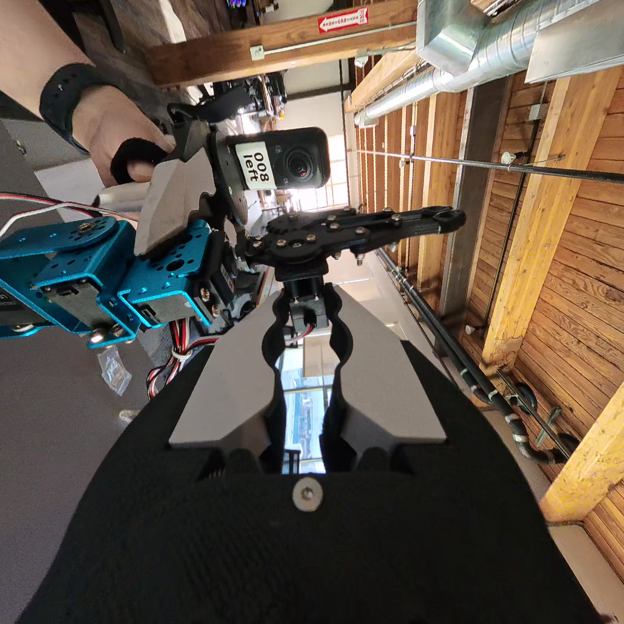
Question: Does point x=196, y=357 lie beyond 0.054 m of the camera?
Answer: Yes.

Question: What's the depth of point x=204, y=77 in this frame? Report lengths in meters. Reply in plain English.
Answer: The camera sees point x=204, y=77 at a depth of 2.60 m.

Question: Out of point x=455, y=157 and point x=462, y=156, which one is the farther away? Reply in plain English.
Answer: Out of point x=455, y=157 and point x=462, y=156, the one further from the camera is point x=455, y=157.

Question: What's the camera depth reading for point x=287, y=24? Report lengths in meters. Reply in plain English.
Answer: From the viewpoint of this photo, point x=287, y=24 is 2.41 m away.

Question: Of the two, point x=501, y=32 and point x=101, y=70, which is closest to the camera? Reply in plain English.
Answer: Between point x=501, y=32 and point x=101, y=70, the one more in the foreground is point x=501, y=32.

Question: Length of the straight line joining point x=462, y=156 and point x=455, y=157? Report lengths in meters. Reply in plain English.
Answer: Between point x=462, y=156 and point x=455, y=157, the distance is 1.01 m.

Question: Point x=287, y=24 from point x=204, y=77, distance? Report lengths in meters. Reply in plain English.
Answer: Between point x=287, y=24 and point x=204, y=77, the distance is 0.92 m.

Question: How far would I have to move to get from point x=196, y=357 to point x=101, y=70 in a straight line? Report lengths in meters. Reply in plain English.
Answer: The segment joining point x=196, y=357 and point x=101, y=70 has a length of 2.99 m.

